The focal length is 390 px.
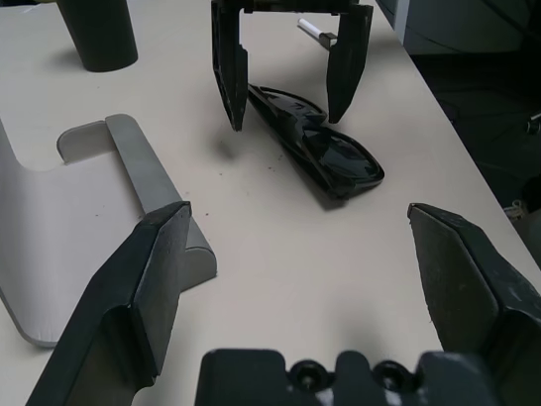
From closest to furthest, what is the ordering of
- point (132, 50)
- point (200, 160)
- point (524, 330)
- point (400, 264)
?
point (524, 330), point (400, 264), point (200, 160), point (132, 50)

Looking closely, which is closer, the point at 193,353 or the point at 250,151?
the point at 193,353

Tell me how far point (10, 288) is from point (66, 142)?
0.465ft

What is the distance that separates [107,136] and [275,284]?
0.175 metres

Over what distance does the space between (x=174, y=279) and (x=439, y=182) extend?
7.42 inches

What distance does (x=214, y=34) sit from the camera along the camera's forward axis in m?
0.227

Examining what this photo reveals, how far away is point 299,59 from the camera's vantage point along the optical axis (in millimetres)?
412

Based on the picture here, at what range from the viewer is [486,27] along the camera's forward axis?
200.5 centimetres

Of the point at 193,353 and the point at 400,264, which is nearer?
the point at 193,353

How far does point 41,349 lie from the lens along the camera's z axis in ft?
0.562

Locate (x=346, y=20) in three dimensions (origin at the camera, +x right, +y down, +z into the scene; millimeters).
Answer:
(48, -116, 242)

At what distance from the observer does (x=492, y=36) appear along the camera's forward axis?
2.028m

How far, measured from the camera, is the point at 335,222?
220 millimetres

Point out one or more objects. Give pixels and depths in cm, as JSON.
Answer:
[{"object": "black sunglasses", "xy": [313, 144], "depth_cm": 25.2}]

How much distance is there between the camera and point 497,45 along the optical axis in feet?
6.730

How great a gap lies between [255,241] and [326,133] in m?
0.099

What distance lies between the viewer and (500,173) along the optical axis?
143.5 centimetres

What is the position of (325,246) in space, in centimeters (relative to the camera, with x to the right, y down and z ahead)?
(2.9, 2.3, 20.7)
